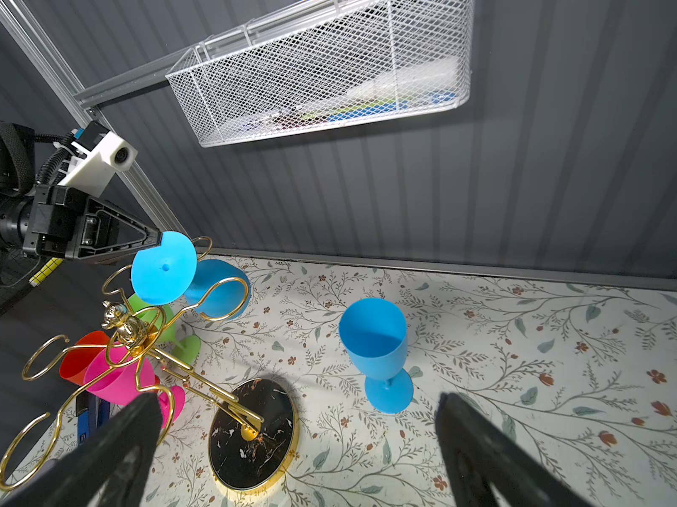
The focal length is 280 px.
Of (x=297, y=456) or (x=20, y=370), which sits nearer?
(x=297, y=456)

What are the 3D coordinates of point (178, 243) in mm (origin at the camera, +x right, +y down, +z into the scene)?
(-175, -10, 286)

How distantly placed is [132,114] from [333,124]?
0.560 m

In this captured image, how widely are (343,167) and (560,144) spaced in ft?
1.036

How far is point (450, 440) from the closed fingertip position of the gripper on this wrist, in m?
0.050

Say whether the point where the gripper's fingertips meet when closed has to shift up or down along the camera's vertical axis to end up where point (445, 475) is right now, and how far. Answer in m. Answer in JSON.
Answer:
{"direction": "down", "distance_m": 0.219}

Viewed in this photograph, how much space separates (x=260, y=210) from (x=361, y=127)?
34.0cm

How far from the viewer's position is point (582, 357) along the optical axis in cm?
46.0

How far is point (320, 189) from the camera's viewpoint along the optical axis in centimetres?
60.8

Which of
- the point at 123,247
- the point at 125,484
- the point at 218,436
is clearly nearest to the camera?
the point at 125,484

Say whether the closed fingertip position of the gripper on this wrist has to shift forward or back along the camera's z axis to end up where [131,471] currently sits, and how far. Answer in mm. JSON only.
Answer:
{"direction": "back", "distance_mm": 25}

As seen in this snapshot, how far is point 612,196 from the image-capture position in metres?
0.468

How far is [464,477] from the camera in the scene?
9.1 cm

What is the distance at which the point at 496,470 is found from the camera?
7.9cm

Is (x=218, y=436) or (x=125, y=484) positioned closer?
(x=125, y=484)

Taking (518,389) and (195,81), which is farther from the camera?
(518,389)

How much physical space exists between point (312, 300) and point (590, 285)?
0.481 m

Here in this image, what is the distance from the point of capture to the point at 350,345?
0.377 meters

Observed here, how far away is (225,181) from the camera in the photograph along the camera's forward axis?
2.198 ft

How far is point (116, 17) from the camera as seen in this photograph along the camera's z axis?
459 millimetres

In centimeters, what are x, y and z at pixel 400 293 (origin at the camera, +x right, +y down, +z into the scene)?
(11.9, 7.5, 59.5)

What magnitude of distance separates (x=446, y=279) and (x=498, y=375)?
7.21 inches

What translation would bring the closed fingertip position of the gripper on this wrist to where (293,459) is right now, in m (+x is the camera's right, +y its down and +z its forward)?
(-0.057, 0.246, 0.340)

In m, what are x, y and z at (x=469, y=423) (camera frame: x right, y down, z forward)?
(0.036, 0.046, 0.089)

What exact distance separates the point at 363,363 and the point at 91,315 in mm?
745

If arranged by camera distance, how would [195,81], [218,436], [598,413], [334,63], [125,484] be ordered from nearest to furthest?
1. [125,484]
2. [334,63]
3. [195,81]
4. [598,413]
5. [218,436]

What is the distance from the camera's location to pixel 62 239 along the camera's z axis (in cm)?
25.3
